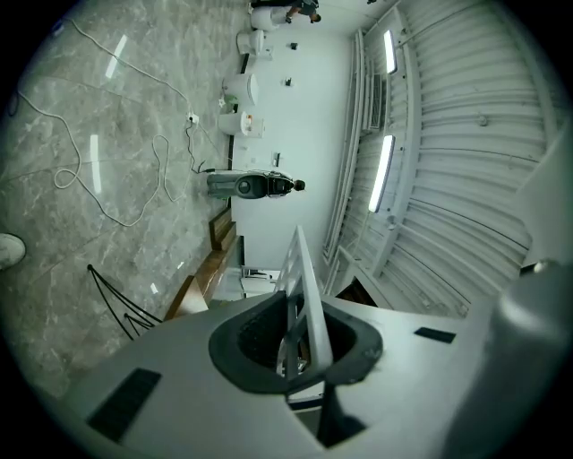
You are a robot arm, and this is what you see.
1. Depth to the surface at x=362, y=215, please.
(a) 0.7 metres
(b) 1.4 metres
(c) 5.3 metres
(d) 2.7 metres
d
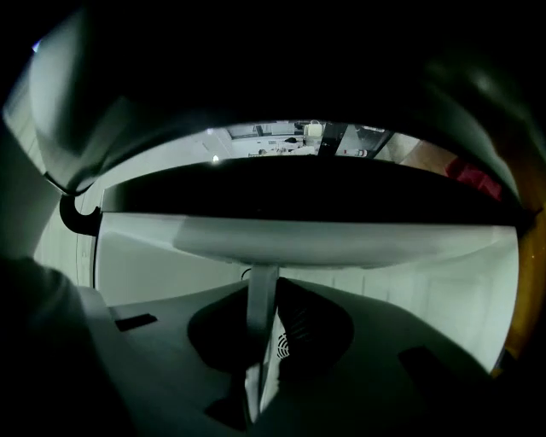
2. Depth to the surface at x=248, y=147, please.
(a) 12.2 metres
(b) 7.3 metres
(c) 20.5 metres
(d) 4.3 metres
b
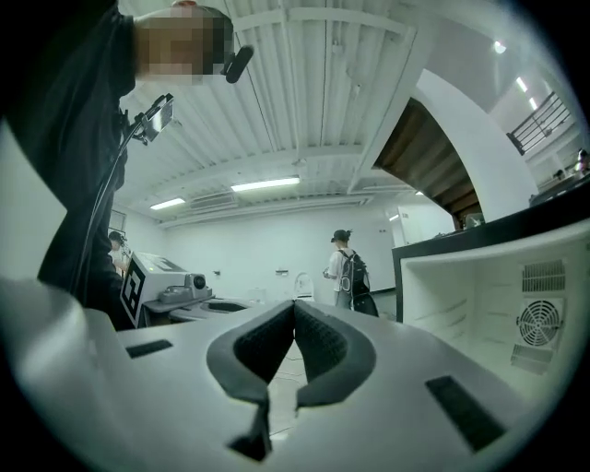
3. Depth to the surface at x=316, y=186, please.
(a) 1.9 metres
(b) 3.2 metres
b
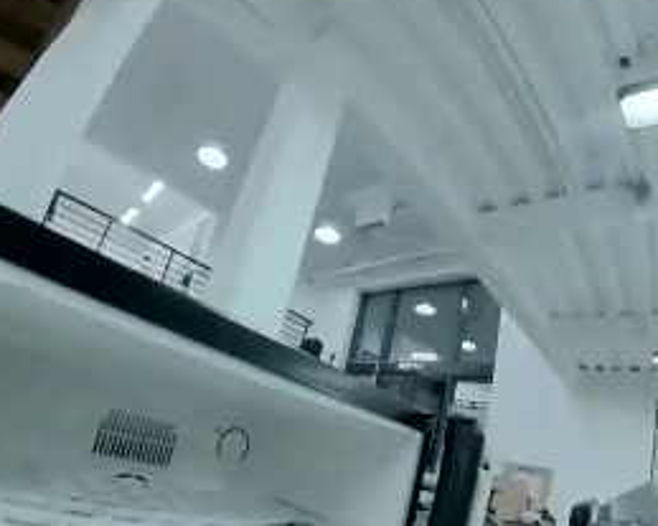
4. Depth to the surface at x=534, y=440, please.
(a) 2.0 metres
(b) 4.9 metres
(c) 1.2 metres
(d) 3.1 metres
b
